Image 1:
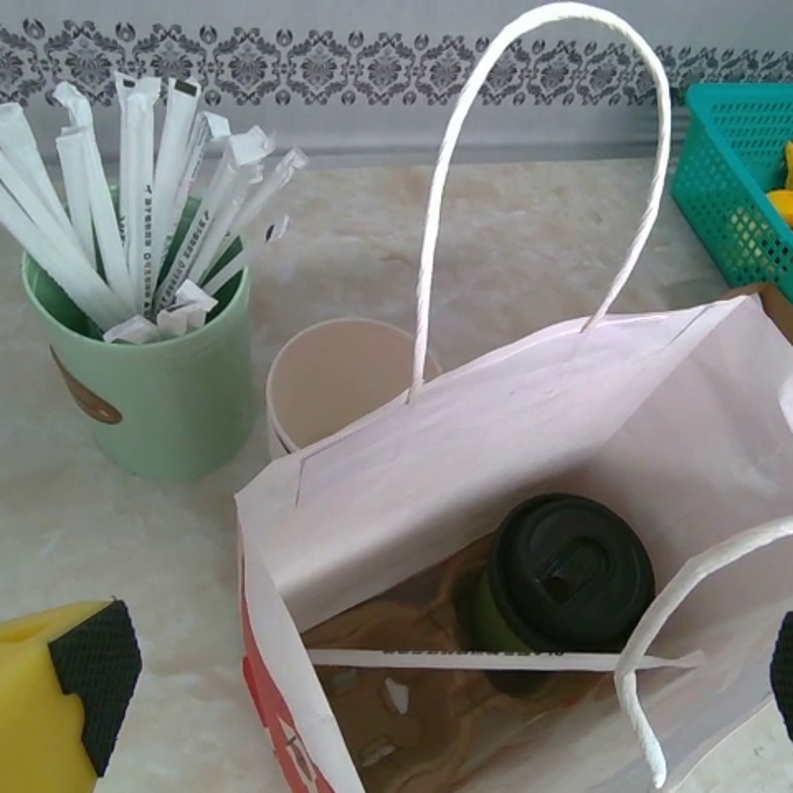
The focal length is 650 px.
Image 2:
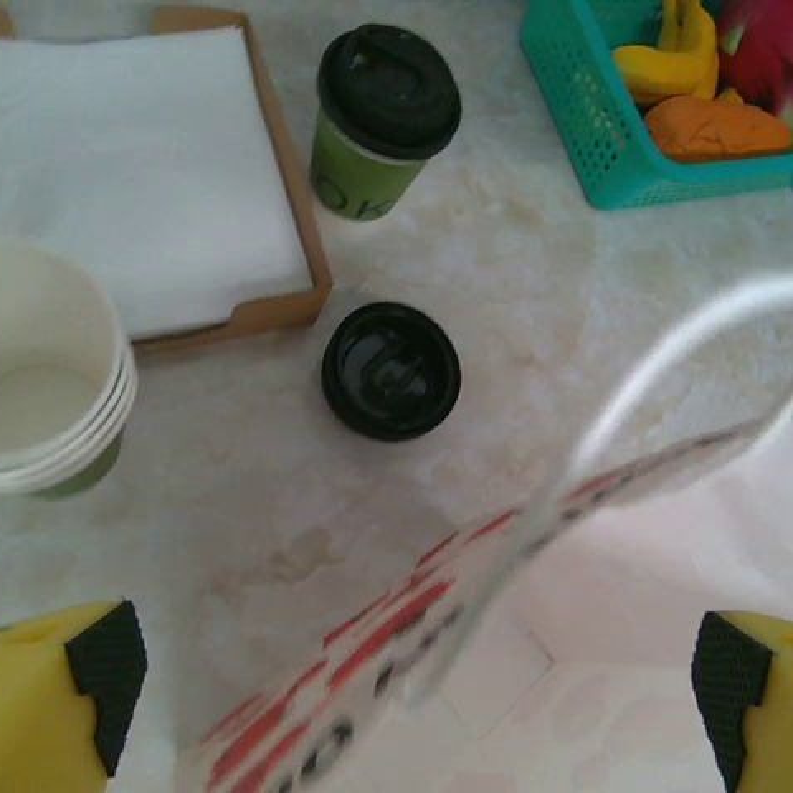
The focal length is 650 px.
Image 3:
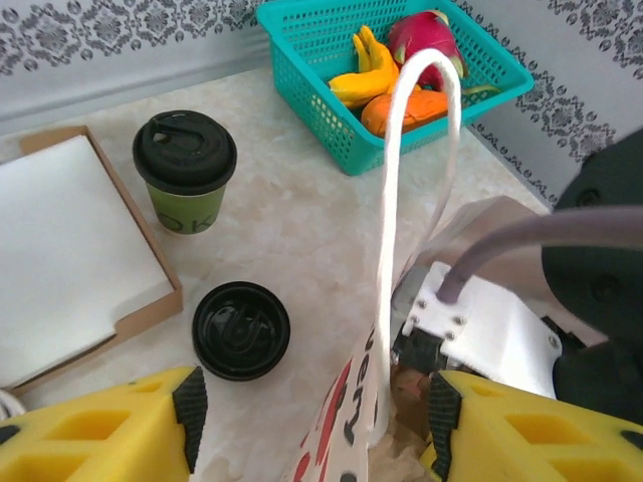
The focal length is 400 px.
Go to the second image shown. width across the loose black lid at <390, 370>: 9 centimeters
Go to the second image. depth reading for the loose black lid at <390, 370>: 43 centimeters
